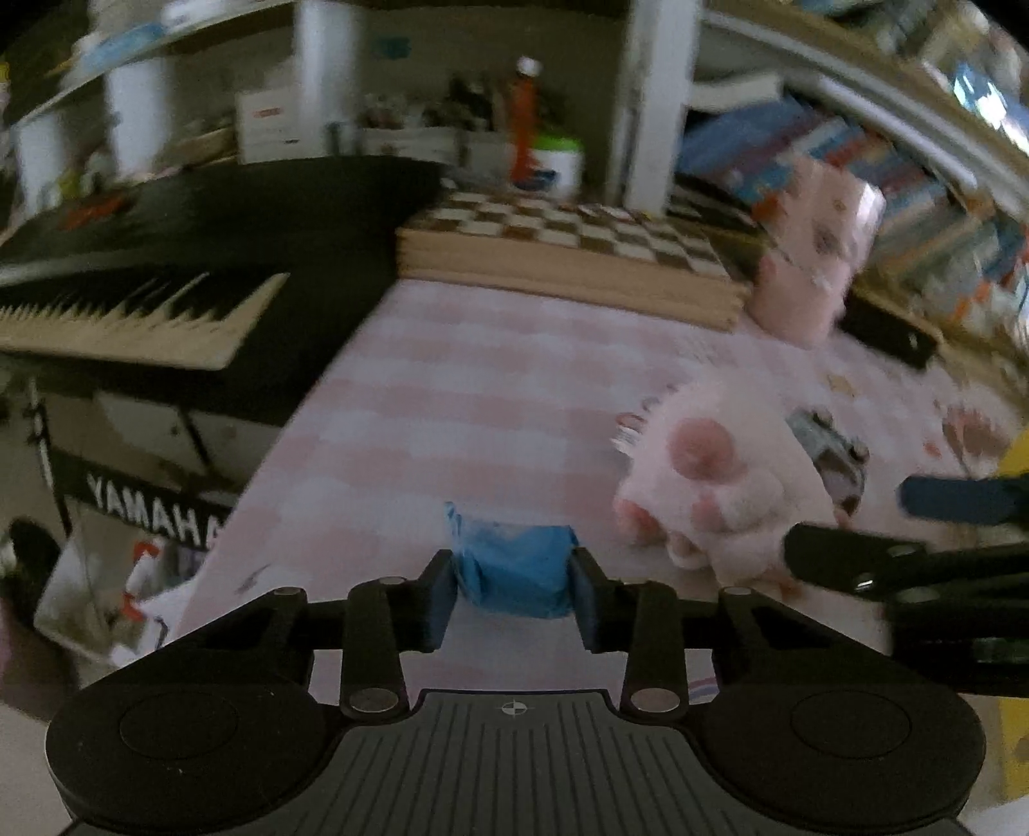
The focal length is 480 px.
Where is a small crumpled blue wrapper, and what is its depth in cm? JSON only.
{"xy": [514, 569], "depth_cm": 14.0}
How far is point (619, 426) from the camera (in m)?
0.274
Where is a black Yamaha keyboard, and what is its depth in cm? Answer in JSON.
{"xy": [147, 276], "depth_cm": 35.2}
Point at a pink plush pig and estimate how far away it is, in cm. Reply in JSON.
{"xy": [715, 489], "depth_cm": 16.6}
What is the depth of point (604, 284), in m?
0.364
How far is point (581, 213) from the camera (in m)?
0.421
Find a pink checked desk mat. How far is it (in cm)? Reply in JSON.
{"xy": [489, 397], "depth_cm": 28.2}
